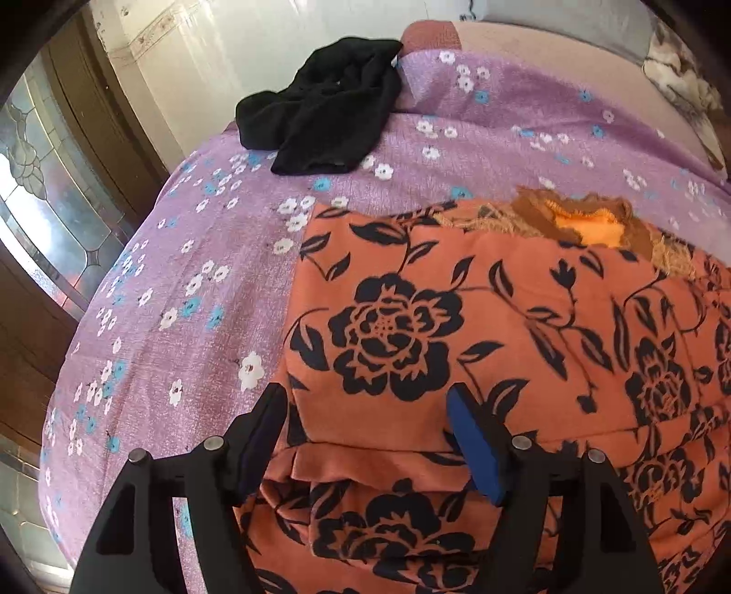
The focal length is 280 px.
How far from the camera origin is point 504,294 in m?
0.145

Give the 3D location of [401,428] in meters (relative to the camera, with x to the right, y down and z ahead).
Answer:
(0.017, 0.051, 0.118)

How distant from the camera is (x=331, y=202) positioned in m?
0.263

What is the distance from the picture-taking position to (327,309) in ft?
0.508

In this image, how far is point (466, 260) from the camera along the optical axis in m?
0.165

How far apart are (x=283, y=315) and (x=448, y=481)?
14.7cm

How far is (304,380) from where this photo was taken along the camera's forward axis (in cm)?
13.3

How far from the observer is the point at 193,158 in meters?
0.475

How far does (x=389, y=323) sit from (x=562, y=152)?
0.341 m

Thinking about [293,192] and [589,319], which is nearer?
[589,319]

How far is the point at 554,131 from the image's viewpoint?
27.3cm

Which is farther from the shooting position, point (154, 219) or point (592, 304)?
point (154, 219)

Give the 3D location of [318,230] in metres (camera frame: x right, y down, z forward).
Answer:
(-0.032, -0.057, 0.184)

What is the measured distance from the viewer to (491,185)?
23.5 cm

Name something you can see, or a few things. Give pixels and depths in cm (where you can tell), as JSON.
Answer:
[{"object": "patterned pillow", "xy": [681, 78]}, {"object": "purple floral bedsheet", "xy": [192, 274], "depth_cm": 25.2}, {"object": "crumpled black garment", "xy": [325, 105], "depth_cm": 29.5}]

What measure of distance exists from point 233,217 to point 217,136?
1.357ft

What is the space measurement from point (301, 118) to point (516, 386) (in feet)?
1.224
